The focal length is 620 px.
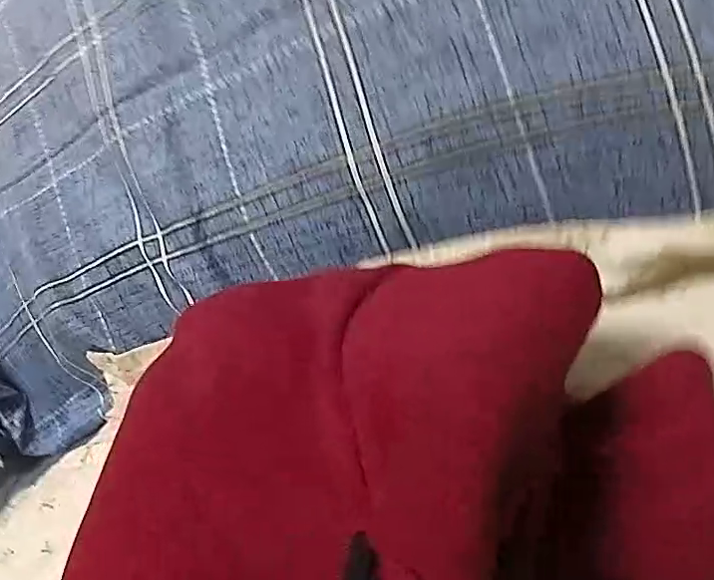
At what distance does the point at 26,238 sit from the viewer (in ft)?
1.376

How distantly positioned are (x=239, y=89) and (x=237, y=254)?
0.310 feet

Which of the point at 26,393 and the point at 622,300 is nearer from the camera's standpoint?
the point at 622,300

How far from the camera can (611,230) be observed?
0.259 m

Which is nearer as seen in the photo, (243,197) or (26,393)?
(243,197)

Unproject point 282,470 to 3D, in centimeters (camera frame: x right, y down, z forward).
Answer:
(-2.1, 4.9, 16.4)

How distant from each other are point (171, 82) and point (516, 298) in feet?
0.883

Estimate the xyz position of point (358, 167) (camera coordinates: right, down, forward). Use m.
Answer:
(0.000, -0.062, 0.307)

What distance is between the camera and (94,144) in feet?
1.231

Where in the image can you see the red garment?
(317, 426)

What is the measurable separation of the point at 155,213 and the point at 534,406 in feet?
0.951

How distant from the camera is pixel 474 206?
11.58 inches

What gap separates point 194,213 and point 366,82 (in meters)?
0.127

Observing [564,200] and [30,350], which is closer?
[564,200]

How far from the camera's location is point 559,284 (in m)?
0.166

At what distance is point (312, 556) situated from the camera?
0.142 meters

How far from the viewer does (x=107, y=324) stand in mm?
411

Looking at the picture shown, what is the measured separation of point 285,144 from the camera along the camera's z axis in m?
0.321
